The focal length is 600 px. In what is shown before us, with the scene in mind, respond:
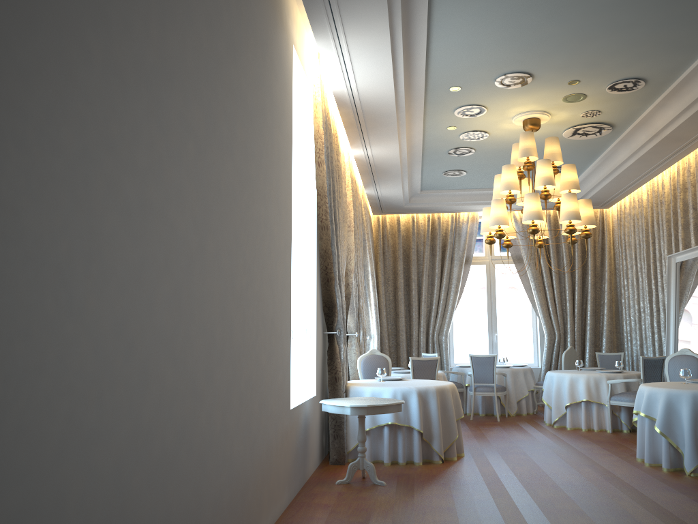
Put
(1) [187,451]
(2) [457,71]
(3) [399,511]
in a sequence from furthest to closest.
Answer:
(2) [457,71] > (3) [399,511] > (1) [187,451]

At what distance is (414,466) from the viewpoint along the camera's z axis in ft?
21.4

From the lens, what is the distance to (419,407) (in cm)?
666

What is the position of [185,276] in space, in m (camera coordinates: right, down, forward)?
(-0.77, 0.07, 2.83)

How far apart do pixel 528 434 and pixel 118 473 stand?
755cm

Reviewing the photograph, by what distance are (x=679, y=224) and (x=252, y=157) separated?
311 inches

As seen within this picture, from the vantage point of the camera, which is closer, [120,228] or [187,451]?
[120,228]

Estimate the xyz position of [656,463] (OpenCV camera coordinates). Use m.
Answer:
(3.28, 2.15, 6.47)

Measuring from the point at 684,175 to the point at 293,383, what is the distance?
7077 mm

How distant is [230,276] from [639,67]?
549 cm

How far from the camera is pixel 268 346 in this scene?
441 centimetres

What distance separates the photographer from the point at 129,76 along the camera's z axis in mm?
2301

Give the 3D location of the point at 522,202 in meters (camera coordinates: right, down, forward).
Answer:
(2.47, -0.85, 8.59)

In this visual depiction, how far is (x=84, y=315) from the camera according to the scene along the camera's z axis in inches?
77.2

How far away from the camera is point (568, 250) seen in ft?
41.5

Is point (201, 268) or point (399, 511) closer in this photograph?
point (201, 268)

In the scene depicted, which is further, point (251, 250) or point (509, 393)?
point (509, 393)

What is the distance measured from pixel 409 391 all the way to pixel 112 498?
4.88 meters

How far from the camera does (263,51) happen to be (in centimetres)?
444

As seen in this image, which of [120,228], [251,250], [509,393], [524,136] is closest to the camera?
[120,228]

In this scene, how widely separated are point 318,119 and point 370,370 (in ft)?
11.9

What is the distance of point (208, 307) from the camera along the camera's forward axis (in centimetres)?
314

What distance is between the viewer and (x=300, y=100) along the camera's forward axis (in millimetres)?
6886
